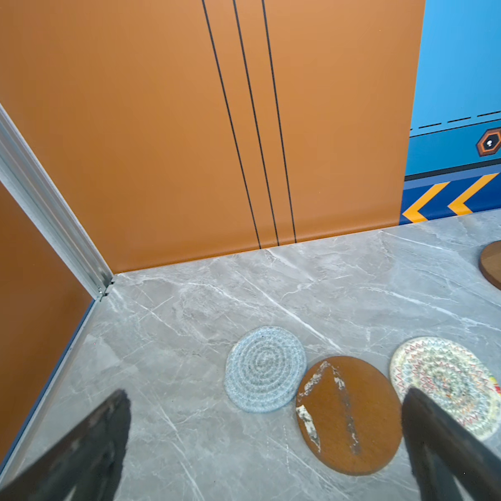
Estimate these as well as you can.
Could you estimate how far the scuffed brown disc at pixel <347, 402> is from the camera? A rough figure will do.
302 millimeters.
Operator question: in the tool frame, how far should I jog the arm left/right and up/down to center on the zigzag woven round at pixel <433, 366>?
Right by 192 millimeters, down by 170 millimeters.
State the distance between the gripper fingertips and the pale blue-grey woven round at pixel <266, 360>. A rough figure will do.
281 millimeters.
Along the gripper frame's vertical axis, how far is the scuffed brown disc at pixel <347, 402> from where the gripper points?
Down by 189 millimeters.
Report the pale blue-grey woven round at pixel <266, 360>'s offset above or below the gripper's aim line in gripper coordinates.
Down by 198 millimeters.
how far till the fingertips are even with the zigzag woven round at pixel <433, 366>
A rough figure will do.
163 millimeters.
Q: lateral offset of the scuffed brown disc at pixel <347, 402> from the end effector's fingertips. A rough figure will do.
Right by 89 millimeters.
